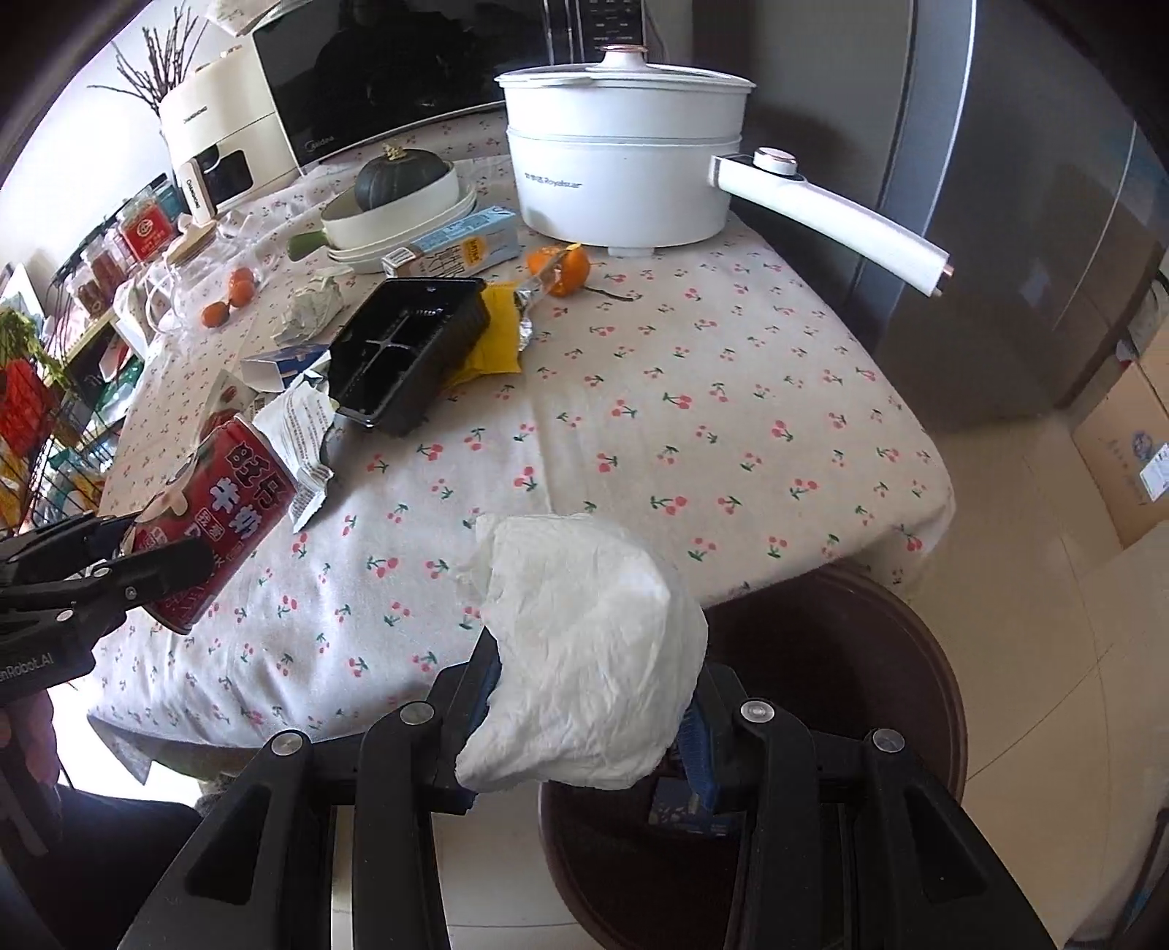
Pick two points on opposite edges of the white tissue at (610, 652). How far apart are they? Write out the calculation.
Real span ≈ 4.1 cm
Edge pixels: (499, 652), (704, 653)
Span in pixels = √((704 − 499)² + (653 − 652)²) = 205 px
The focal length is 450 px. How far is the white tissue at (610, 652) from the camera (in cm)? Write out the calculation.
Depth = focal length × real span / span in pixels = 450 × 4.1 / 205 = 9.0 cm
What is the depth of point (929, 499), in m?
0.221
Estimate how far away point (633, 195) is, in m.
0.299
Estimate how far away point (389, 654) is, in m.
0.195
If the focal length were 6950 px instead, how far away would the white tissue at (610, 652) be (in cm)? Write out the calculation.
Depth = focal length × real span / span in pixels = 6950 × 4.1 / 205 = 139.0 cm
